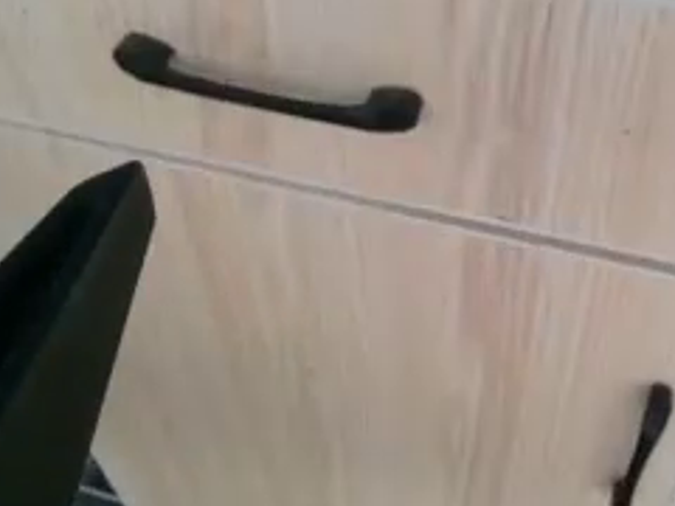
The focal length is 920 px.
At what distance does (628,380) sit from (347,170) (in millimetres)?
168

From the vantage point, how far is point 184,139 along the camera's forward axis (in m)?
0.372

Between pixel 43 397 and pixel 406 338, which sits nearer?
pixel 43 397

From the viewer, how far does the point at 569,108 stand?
294 mm

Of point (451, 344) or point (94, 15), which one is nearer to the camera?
point (94, 15)

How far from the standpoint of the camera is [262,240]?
1.362 ft

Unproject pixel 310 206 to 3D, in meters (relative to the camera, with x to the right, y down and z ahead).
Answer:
(-0.009, -0.019, 0.383)

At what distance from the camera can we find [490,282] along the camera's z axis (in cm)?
38.7

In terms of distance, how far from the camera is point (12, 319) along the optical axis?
0.320 feet

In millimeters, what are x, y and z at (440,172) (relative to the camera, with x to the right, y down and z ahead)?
(39, -29, 339)

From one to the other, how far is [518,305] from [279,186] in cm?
11.3

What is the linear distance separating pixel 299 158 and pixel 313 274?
0.079 metres

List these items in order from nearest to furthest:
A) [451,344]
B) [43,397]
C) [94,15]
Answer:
[43,397] → [94,15] → [451,344]

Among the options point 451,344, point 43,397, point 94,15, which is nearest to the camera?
point 43,397

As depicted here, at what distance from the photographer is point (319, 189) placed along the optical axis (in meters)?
0.372

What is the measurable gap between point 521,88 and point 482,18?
30 millimetres

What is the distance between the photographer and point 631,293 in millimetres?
361

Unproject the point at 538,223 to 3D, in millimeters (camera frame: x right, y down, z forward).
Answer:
(77, -11, 345)

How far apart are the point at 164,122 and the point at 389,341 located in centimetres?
15.6

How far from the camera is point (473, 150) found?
1.065 feet

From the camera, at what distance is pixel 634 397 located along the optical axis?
1.394 feet

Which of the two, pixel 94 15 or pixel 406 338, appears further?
pixel 406 338

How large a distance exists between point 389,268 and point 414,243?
24 mm
